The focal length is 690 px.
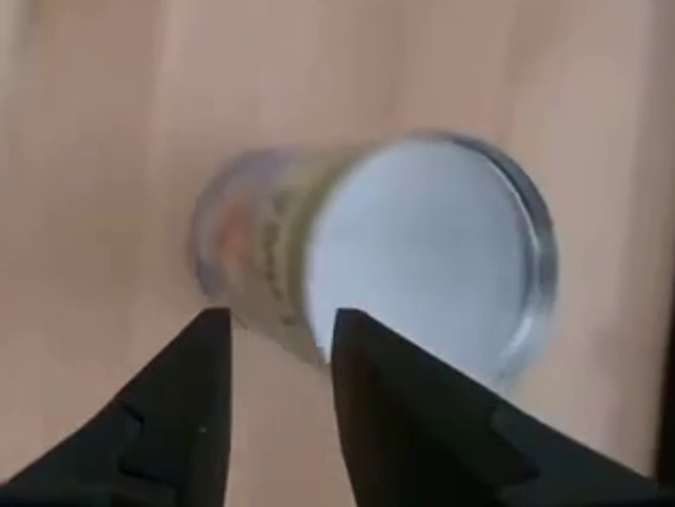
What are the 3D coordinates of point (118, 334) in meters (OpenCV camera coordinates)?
(-0.075, 0.028, 0.234)

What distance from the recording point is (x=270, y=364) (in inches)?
10.28

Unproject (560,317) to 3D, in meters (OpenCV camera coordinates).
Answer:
(0.092, 0.026, 0.316)

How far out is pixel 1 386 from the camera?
218 mm

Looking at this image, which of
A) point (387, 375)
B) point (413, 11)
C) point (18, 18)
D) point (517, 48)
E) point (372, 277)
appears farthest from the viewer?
point (517, 48)

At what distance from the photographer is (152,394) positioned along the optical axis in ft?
0.231

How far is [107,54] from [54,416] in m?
0.123

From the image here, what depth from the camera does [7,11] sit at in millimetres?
206

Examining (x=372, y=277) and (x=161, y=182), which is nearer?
(x=372, y=277)

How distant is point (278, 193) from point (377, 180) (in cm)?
3.4

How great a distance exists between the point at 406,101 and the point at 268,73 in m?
0.057

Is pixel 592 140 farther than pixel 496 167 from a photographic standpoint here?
Yes

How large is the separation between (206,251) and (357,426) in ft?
0.500

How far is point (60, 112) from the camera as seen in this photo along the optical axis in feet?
0.712

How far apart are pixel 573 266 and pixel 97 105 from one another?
208 mm

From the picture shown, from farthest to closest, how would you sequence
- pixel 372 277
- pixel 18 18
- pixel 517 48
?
pixel 517 48 → pixel 18 18 → pixel 372 277

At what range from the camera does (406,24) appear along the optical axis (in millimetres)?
269

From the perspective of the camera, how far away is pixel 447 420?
7.1 centimetres

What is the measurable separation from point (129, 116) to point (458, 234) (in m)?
0.120

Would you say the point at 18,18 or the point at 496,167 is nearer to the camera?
the point at 496,167

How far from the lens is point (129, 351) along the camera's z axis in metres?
0.236

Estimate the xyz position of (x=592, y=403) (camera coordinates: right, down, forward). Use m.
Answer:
(0.108, 0.064, 0.328)

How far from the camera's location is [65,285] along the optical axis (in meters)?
0.224
